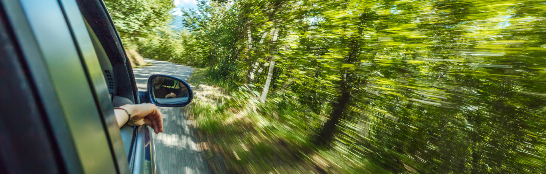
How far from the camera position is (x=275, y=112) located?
5184 mm

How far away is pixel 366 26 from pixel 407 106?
1.39 meters

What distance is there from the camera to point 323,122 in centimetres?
438

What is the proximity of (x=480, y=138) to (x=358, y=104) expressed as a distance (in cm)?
160

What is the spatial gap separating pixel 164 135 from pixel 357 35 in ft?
12.3

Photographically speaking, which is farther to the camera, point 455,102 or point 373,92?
point 373,92

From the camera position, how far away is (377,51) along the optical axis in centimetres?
347

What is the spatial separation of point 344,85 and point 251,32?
4325 mm

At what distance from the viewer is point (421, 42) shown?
292 cm

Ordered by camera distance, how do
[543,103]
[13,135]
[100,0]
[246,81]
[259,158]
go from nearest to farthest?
[13,135]
[100,0]
[543,103]
[259,158]
[246,81]

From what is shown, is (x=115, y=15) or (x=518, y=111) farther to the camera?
(x=115, y=15)

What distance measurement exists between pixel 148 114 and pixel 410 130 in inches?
128

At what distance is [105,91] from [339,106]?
3932 millimetres

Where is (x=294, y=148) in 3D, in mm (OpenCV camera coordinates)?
(355, 1022, 3699)

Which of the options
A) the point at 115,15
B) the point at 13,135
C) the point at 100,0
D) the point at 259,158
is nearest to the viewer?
the point at 13,135

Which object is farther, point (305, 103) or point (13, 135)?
point (305, 103)

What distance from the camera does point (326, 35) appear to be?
433 centimetres

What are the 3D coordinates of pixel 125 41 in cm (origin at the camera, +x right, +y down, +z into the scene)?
(-919, -285, 1391)

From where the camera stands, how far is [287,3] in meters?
5.50

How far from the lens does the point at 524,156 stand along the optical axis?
2.32 metres

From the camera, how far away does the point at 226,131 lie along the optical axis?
14.2ft

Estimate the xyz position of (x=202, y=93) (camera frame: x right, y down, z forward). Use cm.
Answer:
(-265, 26, 840)

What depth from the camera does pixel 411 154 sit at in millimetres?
3100
